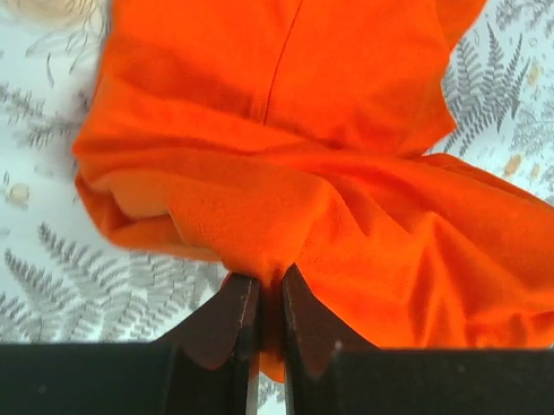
Query: What's the as-the-crow-flies distance from the spot at pixel (279, 342) to the spot at pixel (469, 87), in cm?
Result: 28 cm
Query: What's the depth to the spot at pixel (539, 254), in cm?
Result: 21 cm
Query: Is the gap between the camera and the spot at pixel (310, 355) smaller than 4 cm?
Result: no
Query: Distance of the spot at pixel (132, 129) from the lens, in cm?
Result: 20 cm
Query: How much deeper does the spot at pixel (52, 36) sit in the image than the spot at pixel (282, 265), in cm?
Result: 5 cm
Query: Tell me how far into the scene the spot at pixel (469, 87) sits, measured from the camera. [cm]
Result: 33 cm
Query: Tell me the distance from the viewpoint to the spot at pixel (279, 342). [cm]
Result: 12 cm
